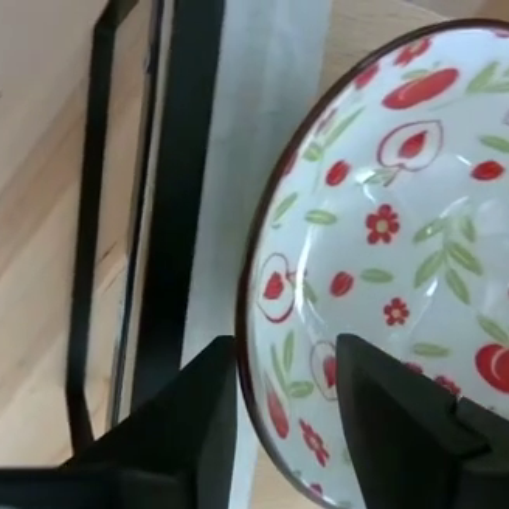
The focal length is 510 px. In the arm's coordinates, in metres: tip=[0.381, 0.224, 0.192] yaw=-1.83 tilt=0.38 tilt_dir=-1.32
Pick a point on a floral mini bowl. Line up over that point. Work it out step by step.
Floral mini bowl: at (436, 247)
Spot straight below the gripper: (228, 312)
Gap right in the image: about 0.057 m
Gap up in the image: about 0.021 m
Image right, in the arm's axes = (cos(yaw), sin(yaw)) = (cos(-1.83), sin(-1.83)) = (-0.256, -0.967)
Image up, in the arm's axes = (-sin(yaw), cos(yaw)) = (0.967, -0.256)
Move = gap right * image right + gap up * image up = 0.057 * (-0.256, -0.967) + 0.021 * (0.967, -0.256) = (0.006, -0.060) m
Target = tip + move = (0.381, 0.224) + (0.006, -0.060) = (0.387, 0.164) m
Length of the move = sqrt(0.006^2 + (-0.060)^2) = 0.060 m
Lined up before the move (within 0.02 m)? 0.060 >= 0.02, so no
